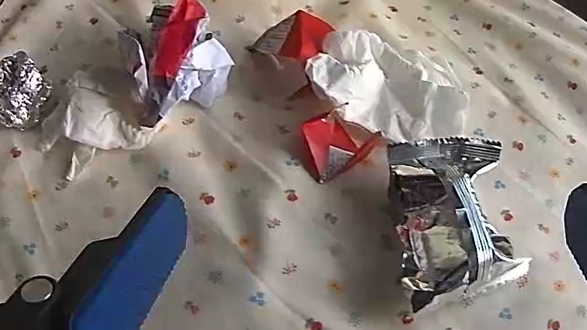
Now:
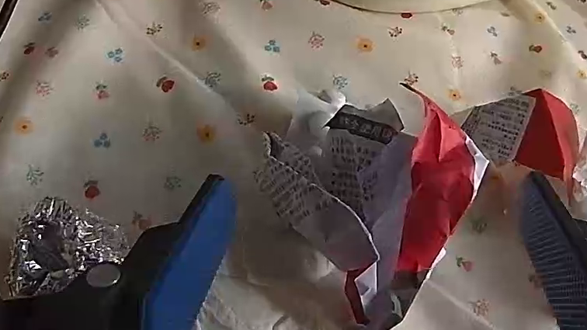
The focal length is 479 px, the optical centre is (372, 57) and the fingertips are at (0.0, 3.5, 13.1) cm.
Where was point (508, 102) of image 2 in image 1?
[283, 22]
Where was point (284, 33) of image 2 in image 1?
out of view
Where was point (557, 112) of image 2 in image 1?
[310, 24]
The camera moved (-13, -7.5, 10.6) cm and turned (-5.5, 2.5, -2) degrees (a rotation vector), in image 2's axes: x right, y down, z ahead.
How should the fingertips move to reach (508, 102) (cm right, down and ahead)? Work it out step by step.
In image 1: (283, 22)
Lens distortion: small
Without the rotation = (283, 22) rotated by (5.5, -2.5, 2) degrees = (262, -29)
Disparity in x = 262 - 508 = -246 px
Pixels from centre = 262 - 372 = -110 px
Depth = (focal length * move right - pixels from centre * move ahead) / disparity = (479 * (-13) - (-110) * 10.6) / (-246) = (-6227 - (-1166)) / (-246) = -5061 / (-246) = 20.6 cm
Right of the camera ~ 6.1 cm
Down from the camera ~ 2.0 cm
From the fingertips = (right, down, depth) - fingertips = (6.1, 2.0, 20.6) - (0.0, 3.5, 13.1) = (6.1, -1.5, 7.5) cm
Between the fingers? no
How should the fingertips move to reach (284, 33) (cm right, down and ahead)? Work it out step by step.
In image 1: out of view, so can't triangulate
Depth by eye ~ 22.1 cm
Right of the camera = (x - centre x) * depth / focal length = (284 - 372) * 22.1 / 479 = -4.1 cm
Down from the camera = (y - centre y) * depth / focal length = (33 - 57) * 22.1 / 479 = -1.1 cm
From the fingertips = (right, down, depth) - fingertips = (-4.1, -1.1, 22.1) - (0.0, 3.5, 13.1) = (-4.1, -4.6, 9.0) cm
Between the fingers? no
